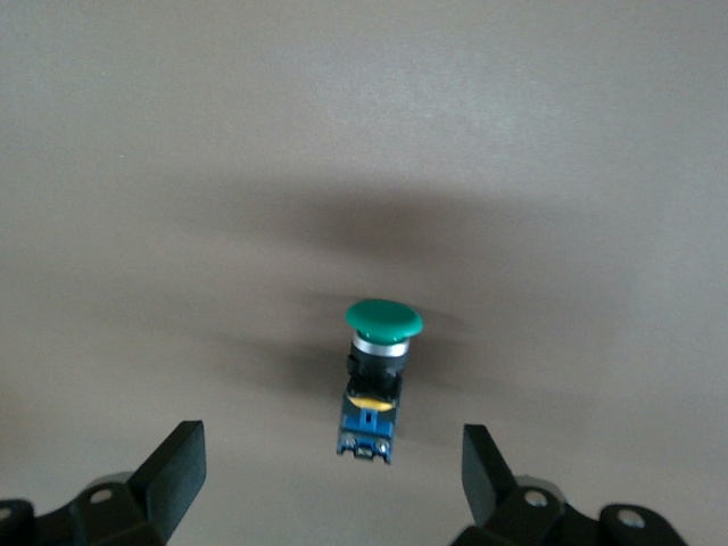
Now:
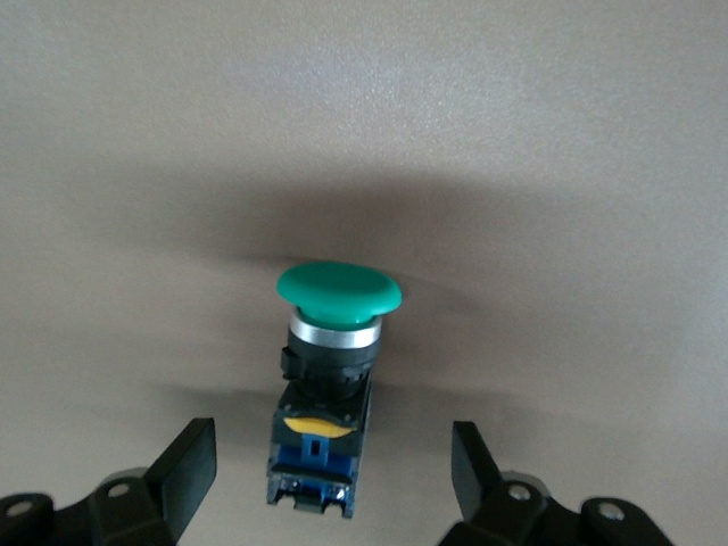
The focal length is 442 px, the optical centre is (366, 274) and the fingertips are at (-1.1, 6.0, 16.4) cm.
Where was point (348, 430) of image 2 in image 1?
[389, 406]
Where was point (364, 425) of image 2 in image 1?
[399, 404]
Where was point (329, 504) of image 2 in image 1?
[375, 455]
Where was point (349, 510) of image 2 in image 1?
[389, 459]
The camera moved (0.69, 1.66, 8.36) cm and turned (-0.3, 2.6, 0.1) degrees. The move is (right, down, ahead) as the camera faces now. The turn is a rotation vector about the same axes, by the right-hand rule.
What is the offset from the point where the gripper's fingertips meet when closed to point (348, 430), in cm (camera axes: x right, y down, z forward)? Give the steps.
Match in image 1: (389, 406)
Lens distortion: small
Corrected for the turn = (389, 406) rotated by (0.3, -2.6, -0.1) degrees = (369, 403)
Disparity in y = 403 − 430 = -27 px
Pixels from centre = 403 − 274 = 129 px
Depth = (focal length × move down − pixels from centre × move ahead) ÷ disparity = (442 × 1.66 − 129 × 8.36) ÷ (-27) = (733.72 − 1078.44) ÷ (-27) = -344.72 ÷ (-27) = 12.8 cm
Right of the camera = (x − centre x) × depth ÷ focal length = (348 − 366) × 12.8 ÷ 442 = -0.5 cm
Down from the camera = (y − centre y) × depth ÷ focal length = (430 − 274) × 12.8 ÷ 442 = 4.5 cm
Offset = (right, down, depth) − fingertips = (-0.5, 4.5, 12.8) − (-1.1, 6.0, 16.4) = (0.6, -1.5, -3.6) cm
If I closed now, would that point be between the fingertips? no
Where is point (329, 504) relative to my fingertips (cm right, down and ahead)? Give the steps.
Match in image 1: (375, 455)
Lens distortion: small
Corrected for the turn = (375, 455) rotated by (0.3, -2.6, -0.1) degrees = (355, 452)
Disparity in y = 452 − 504 = -52 px
Pixels from centre = 452 − 274 = 178 px
Depth = (focal length × move down − pixels from centre × move ahead) ÷ disparity = (442 × 1.66 − 178 × 8.36) ÷ (-52) = (733.72 − 1488.08) ÷ (-52) = -754.36 ÷ (-52) = 14.5 cm
Right of the camera = (x − centre x) × depth ÷ focal length = (329 − 366) × 14.5 ÷ 442 = -1.2 cm
Down from the camera = (y − centre y) × depth ÷ focal length = (504 − 274) × 14.5 ÷ 442 = 7.5 cm
Offset = (right, down, depth) − fingertips = (-1.2, 7.5, 14.5) − (-1.1, 6.0, 16.4) = (-0.1, 1.5, -1.9) cm
If I closed now, would that point be between the fingertips? maybe
